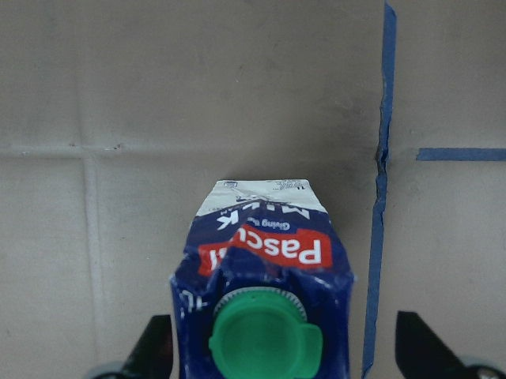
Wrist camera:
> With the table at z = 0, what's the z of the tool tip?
14.3 centimetres
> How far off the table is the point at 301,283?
17.7 centimetres
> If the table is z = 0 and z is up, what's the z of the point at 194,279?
17.6 centimetres
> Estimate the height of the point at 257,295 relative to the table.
18.1 centimetres
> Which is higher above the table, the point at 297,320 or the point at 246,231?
The point at 297,320
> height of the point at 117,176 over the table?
0.0 centimetres
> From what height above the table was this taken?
29.1 centimetres
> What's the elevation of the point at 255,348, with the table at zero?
18.8 centimetres
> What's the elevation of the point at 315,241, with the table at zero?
15.7 centimetres
